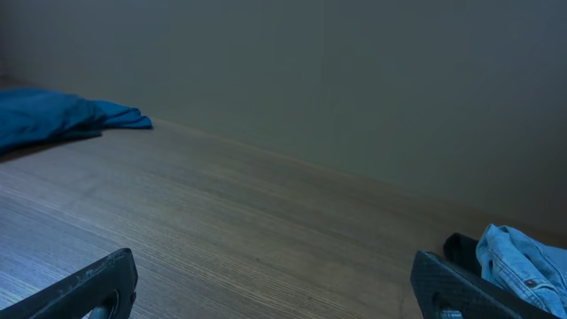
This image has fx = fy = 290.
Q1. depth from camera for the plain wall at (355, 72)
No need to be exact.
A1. Approximately 546 millimeters.

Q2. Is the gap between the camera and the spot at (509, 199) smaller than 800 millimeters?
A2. yes

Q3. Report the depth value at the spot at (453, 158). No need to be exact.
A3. 551 millimeters or so.

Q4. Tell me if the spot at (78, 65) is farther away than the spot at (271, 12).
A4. yes

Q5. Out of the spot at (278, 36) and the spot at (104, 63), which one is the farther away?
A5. The spot at (104, 63), it's more distant.

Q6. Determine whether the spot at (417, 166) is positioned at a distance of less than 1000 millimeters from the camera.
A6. yes

